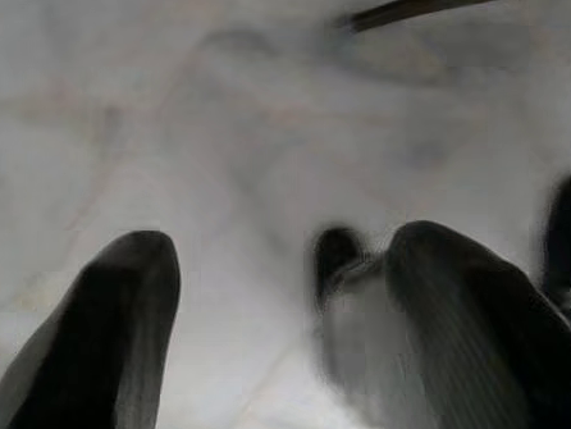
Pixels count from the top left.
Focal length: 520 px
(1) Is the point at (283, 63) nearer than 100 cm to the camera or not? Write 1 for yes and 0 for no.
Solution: 1
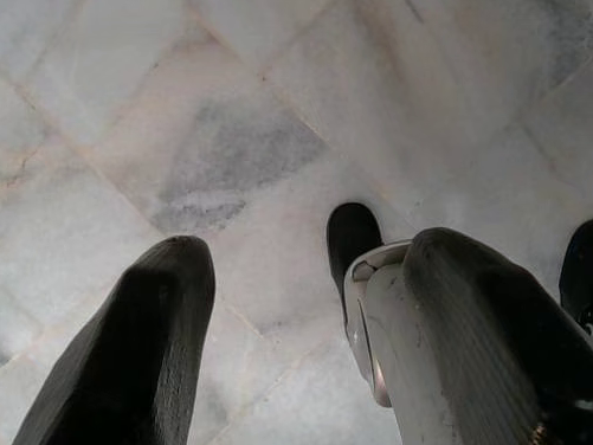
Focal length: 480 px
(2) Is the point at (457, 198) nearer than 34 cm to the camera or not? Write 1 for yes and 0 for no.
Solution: 0
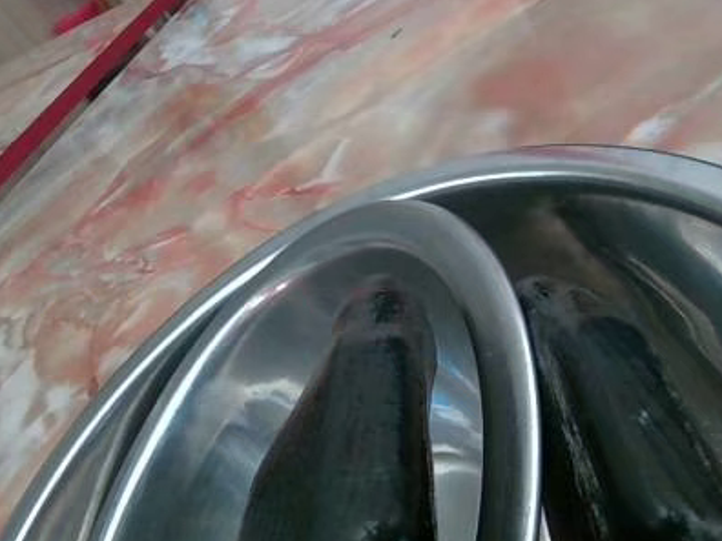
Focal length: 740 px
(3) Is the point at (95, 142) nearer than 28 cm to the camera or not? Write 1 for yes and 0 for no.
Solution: 0
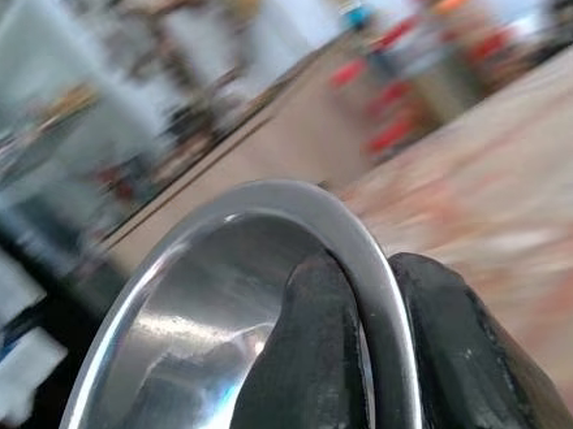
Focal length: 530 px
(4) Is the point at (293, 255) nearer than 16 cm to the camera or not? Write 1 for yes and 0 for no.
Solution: 1
